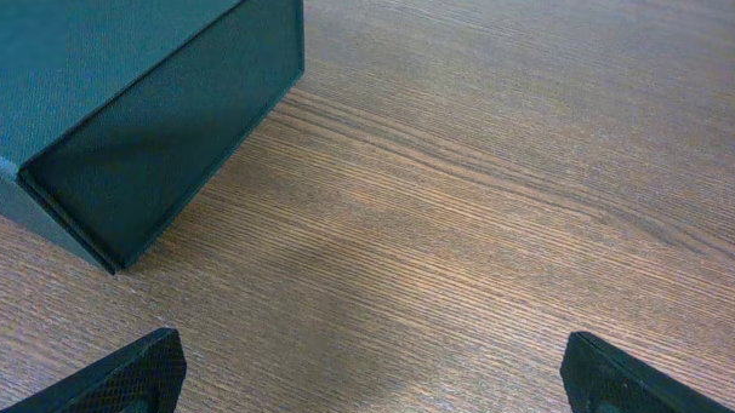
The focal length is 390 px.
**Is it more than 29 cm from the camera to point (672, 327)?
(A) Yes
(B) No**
B

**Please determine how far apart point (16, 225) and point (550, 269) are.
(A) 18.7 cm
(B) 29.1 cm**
B

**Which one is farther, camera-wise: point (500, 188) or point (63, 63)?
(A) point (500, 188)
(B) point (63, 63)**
A

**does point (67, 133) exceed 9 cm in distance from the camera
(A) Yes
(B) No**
A

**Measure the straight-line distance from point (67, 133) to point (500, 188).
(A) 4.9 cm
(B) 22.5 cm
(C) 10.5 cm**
B

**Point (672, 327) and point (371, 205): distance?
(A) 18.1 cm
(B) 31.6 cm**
A

